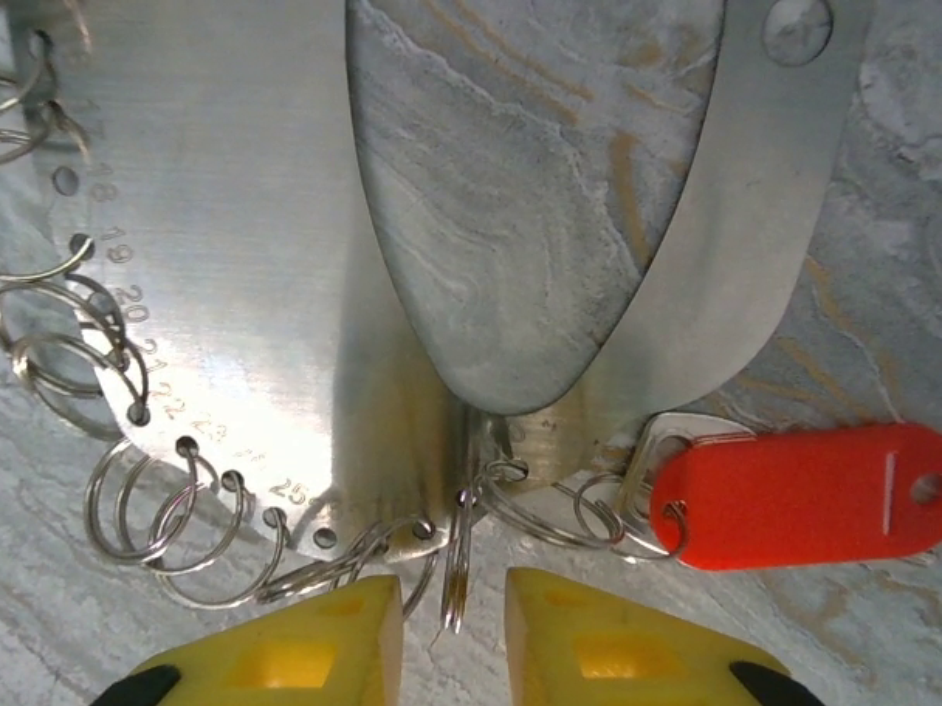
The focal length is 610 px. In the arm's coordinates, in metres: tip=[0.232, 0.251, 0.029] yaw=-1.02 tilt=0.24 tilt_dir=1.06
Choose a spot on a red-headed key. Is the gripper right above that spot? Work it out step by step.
Red-headed key: at (854, 494)
Going straight down, the gripper lands at: (464, 549)
Offset right in the picture ≈ 0.063 m
Offset up in the picture ≈ 0.014 m
Picture right, in the arm's axes = (cos(yaw), sin(yaw)) = (cos(-1.02), sin(-1.02)) = (0.523, -0.852)
Picture up, in the arm's axes = (-sin(yaw), cos(yaw)) = (0.852, 0.523)
Move = offset right × picture right + offset up × picture up = 0.063 × (0.523, -0.852) + 0.014 × (0.852, 0.523) = (0.045, -0.046) m
Goal = tip + move = (0.232, 0.251) + (0.045, -0.046) = (0.277, 0.205) m
Length of the move = √(0.045² + (-0.046)²) = 0.064 m
Lined up (within 0.02 m)? 0.064 ≥ 0.02, so no
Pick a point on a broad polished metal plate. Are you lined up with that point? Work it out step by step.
Broad polished metal plate: at (237, 254)
Going straight down, the gripper lands at: (464, 549)
Offset right in the picture ≈ -0.036 m
Offset up in the picture ≈ 0.053 m
Picture right, in the arm's axes = (cos(yaw), sin(yaw)) = (cos(-1.02), sin(-1.02)) = (0.523, -0.852)
Picture up, in the arm's axes = (-sin(yaw), cos(yaw)) = (0.852, 0.523)
Move = offset right × picture right + offset up × picture up = -0.036 × (0.523, -0.852) + 0.053 × (0.852, 0.523) = (0.026, 0.058) m
Goal = tip + move = (0.232, 0.251) + (0.026, 0.058) = (0.258, 0.309) m
Length of the move = √(0.026² + 0.058²) = 0.064 m
Lined up (within 0.02 m)? 0.064 ≥ 0.02, so no
